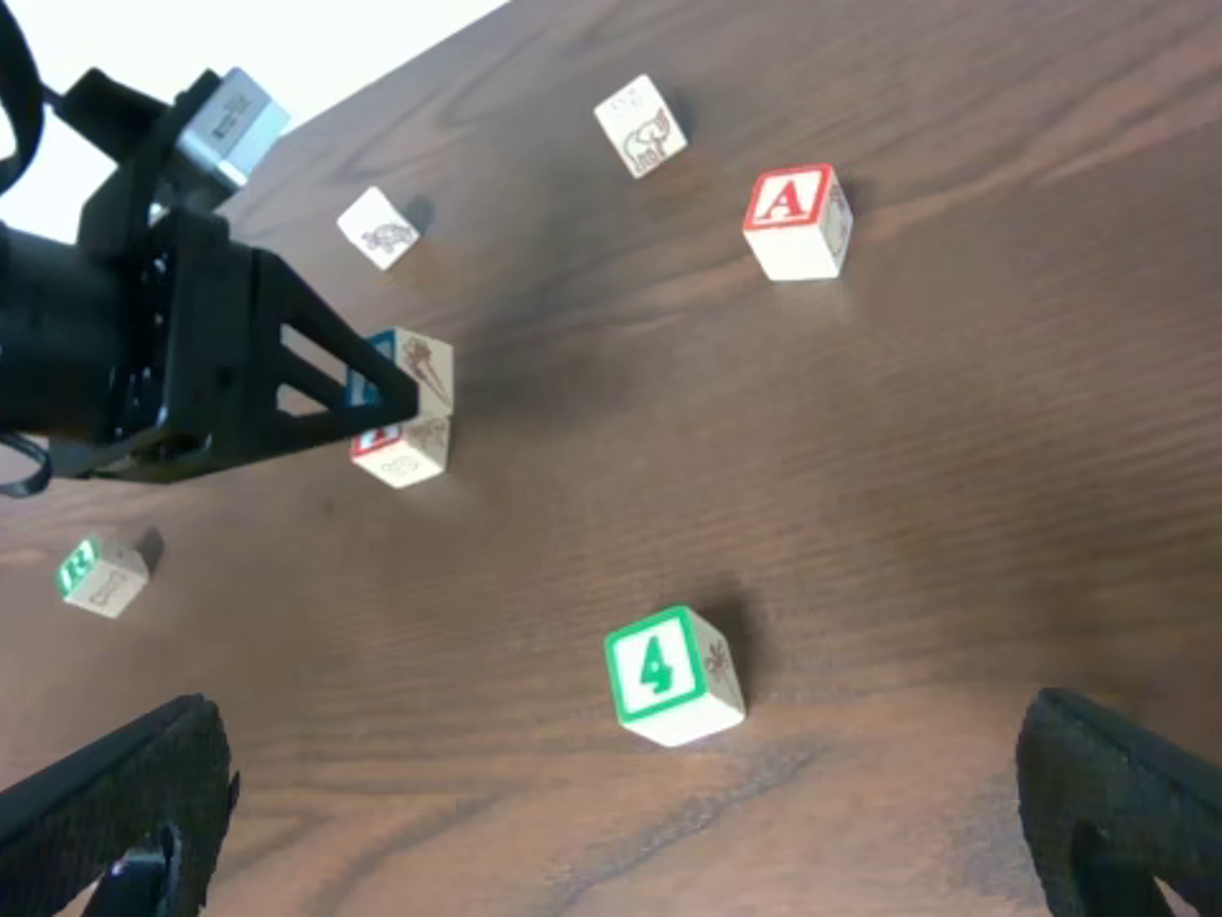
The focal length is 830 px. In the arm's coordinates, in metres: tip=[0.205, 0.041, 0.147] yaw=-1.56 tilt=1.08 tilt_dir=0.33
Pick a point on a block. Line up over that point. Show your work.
Block: pixel (678, 699)
Where the gripper would land: (920, 883)
Gap right in the picture ~ -0.053 m
Gap up in the picture ~ 0.047 m
Picture right, in the arm's axes = (cos(yaw), sin(yaw)) = (cos(-1.56), sin(-1.56)) = (0.011, -1.000)
Picture up, in the arm's axes = (-sin(yaw), cos(yaw)) = (1.000, 0.011)
Move = gap right * picture right + gap up * picture up = -0.053 * (0.011, -1.000) + 0.047 * (1.000, 0.011) = (0.046, 0.054) m
Goal = tip + move = (0.205, 0.041) + (0.046, 0.054) = (0.251, 0.095) m
Length of the move = sqrt(0.046**2 + 0.054**2) = 0.071 m
Lined up before moving (within 0.02 m)? 0.071 >= 0.02, so no
